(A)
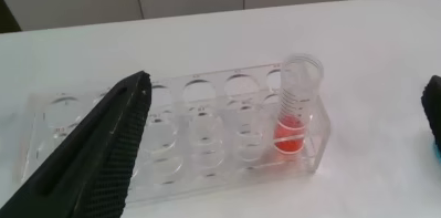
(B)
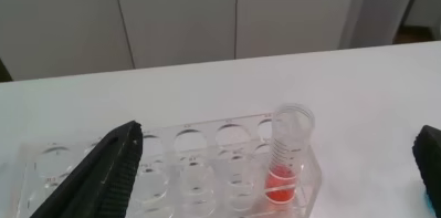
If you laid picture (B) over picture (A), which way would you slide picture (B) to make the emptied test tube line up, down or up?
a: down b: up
b
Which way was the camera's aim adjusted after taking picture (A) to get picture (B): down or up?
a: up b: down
a
